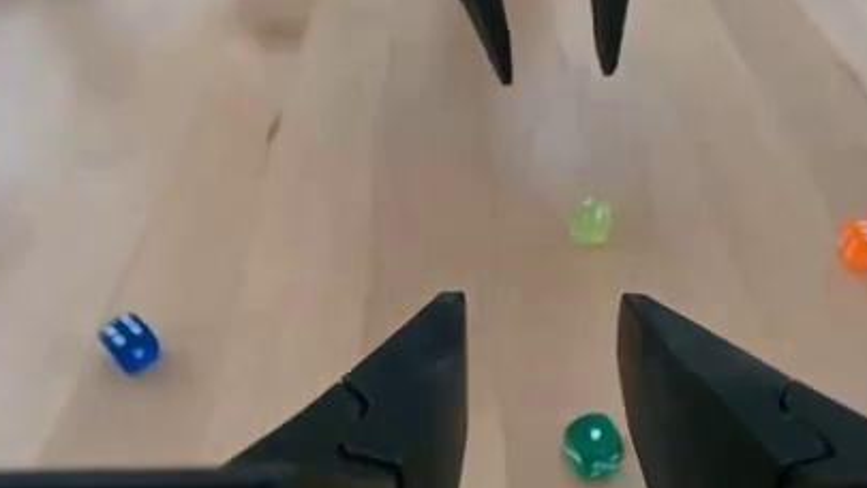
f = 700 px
Operator: Which image half, right or left, should the arm drop a lid in so it is on the other side from the dark green die at (x=594, y=448)?
A) right
B) left
Robot: B
Operator: Relative to the dark green die at (x=594, y=448), is steering to the left a move away from or toward it?
A) away from
B) toward
Robot: A
Operator: In standard image coordinates, where y grows downward, which of the blue die at (x=131, y=345) or the dark green die at (x=594, y=448) has the larger y value?
A) the dark green die
B) the blue die
Robot: A
